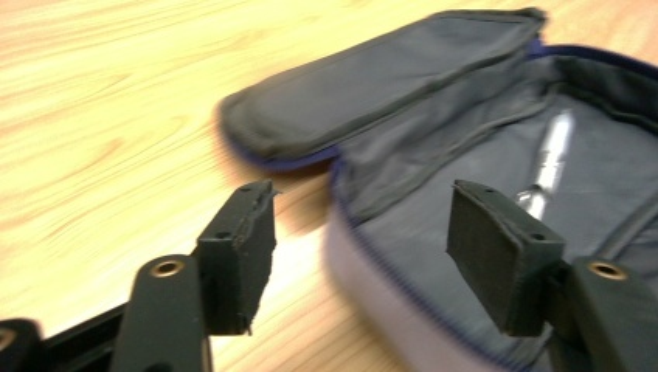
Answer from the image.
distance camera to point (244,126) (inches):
7.3
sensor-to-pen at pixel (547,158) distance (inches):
7.8
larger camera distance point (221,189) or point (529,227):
point (221,189)
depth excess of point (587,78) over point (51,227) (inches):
2.0
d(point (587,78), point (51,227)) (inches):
12.9
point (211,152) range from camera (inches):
7.9
